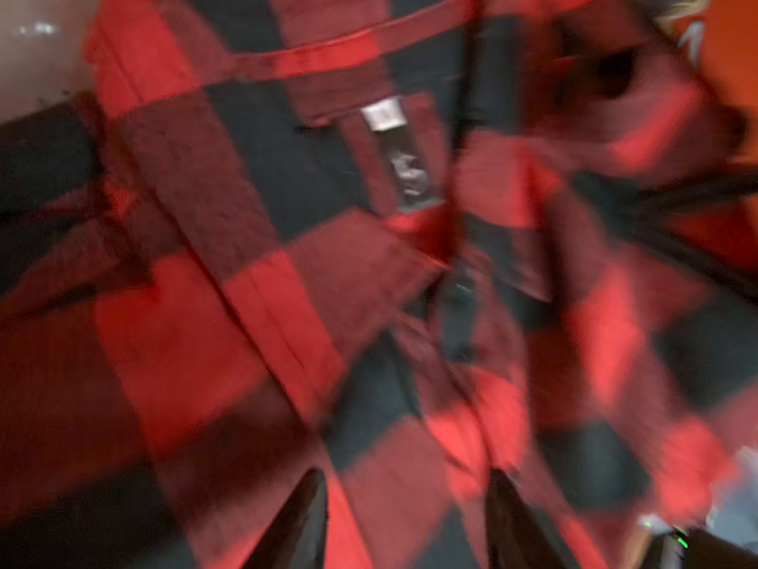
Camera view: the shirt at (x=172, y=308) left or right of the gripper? left
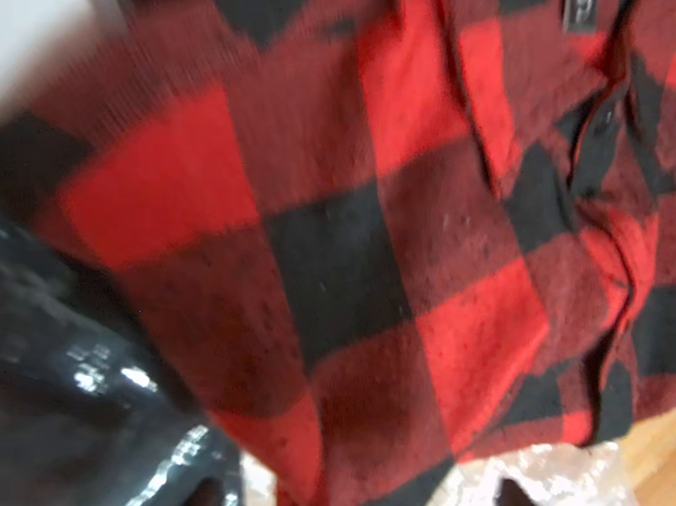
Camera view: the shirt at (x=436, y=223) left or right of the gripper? right
